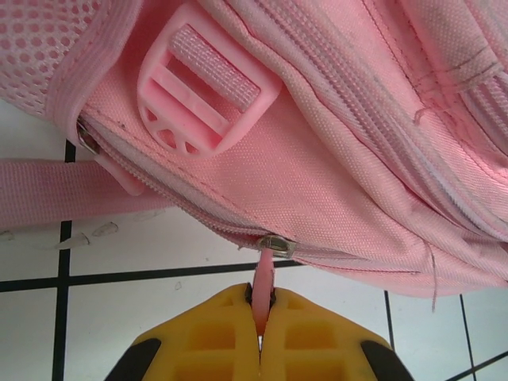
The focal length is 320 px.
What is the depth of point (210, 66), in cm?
6.3
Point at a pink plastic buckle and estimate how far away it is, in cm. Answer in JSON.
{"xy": [202, 99], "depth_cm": 6.5}
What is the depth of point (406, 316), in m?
0.230
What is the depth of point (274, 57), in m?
0.066
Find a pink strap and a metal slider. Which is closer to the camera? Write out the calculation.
Pink strap: pixel (48, 190), depth ≈ 12.7 cm
Metal slider: pixel (278, 244), depth ≈ 8.3 cm
Comparison: 8.3 < 12.7
Closer to the camera: metal slider
